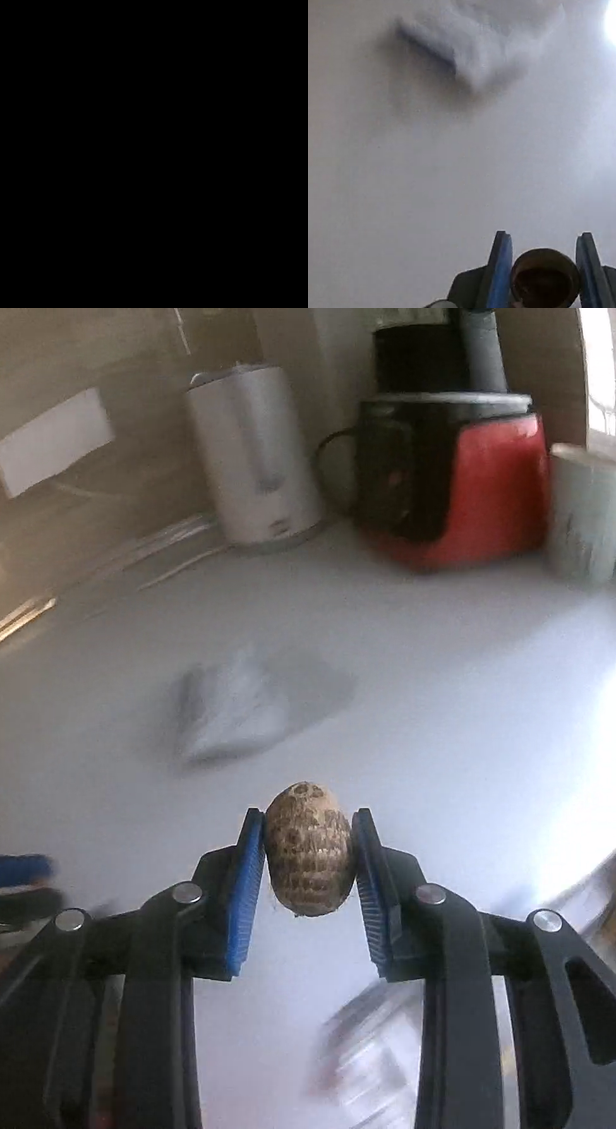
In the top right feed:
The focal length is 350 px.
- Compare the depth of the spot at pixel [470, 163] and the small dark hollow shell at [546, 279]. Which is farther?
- the spot at pixel [470, 163]
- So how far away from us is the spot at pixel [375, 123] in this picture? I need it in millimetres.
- 221 mm
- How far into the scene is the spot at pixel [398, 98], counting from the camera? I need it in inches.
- 9.1 in
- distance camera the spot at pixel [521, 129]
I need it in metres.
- 0.214 m
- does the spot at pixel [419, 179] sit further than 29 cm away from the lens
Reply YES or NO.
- NO
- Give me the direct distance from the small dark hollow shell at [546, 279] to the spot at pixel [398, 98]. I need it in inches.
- 6.3 in
